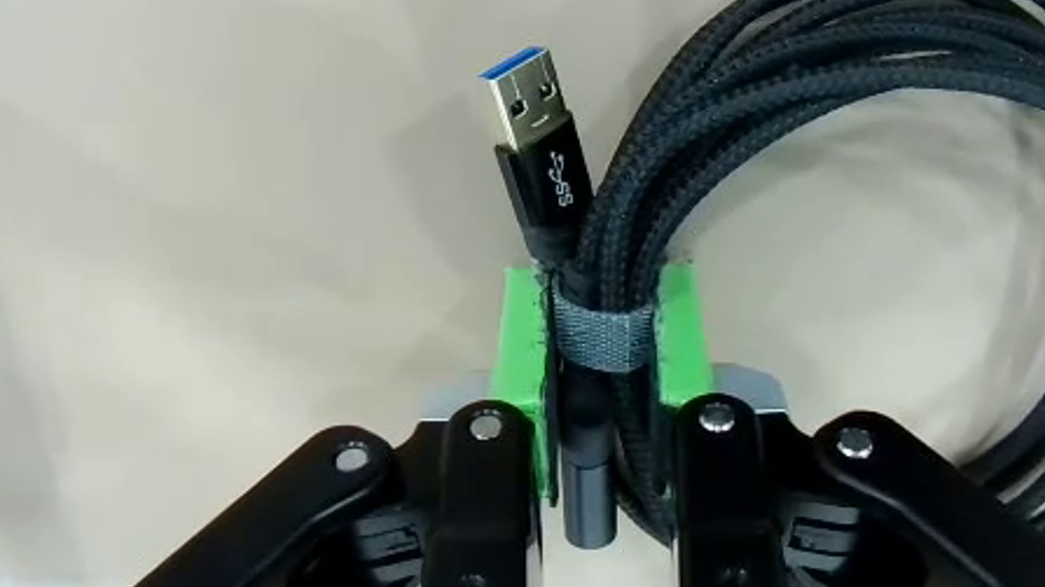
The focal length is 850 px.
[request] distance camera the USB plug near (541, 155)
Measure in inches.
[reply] Its depth is about 5.5in.
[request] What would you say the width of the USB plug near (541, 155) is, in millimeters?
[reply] Around 14mm across.
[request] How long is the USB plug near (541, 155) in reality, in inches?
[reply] Maybe 1.4in.
